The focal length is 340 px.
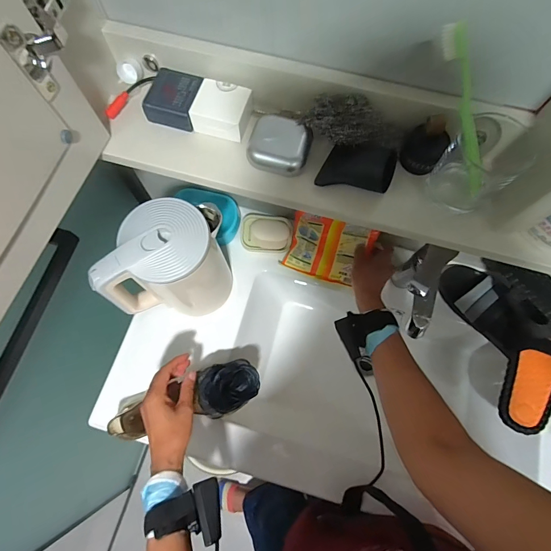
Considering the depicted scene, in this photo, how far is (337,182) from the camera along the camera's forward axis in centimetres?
38.4

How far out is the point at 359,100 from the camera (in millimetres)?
369

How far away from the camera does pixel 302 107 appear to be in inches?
16.29

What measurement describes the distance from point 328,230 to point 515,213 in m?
0.339

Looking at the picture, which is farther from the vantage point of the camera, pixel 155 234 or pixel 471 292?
pixel 471 292

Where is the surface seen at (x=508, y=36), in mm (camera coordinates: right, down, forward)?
(227, -233, 330)

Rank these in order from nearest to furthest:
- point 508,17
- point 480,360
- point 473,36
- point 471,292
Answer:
point 508,17
point 473,36
point 471,292
point 480,360

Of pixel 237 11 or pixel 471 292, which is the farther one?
pixel 471 292

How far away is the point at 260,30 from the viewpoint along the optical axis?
419 mm

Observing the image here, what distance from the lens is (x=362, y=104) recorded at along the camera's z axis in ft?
1.204

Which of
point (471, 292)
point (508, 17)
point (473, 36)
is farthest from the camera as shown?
point (471, 292)

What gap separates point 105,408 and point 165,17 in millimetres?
619

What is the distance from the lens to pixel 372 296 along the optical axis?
1.871 ft

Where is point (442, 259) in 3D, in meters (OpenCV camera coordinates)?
(0.251, -0.023, 0.507)

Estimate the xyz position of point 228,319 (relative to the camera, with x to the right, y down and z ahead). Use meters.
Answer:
(-0.095, 0.089, 0.683)

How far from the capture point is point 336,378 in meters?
0.740

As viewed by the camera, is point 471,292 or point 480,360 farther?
point 480,360

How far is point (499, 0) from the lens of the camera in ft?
1.059

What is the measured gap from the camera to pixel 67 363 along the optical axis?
64.3 cm

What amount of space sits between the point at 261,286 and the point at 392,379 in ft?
1.105

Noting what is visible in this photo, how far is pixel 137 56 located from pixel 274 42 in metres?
0.171

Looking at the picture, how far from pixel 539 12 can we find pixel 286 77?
9.49 inches

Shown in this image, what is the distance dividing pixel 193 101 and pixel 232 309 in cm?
40.3
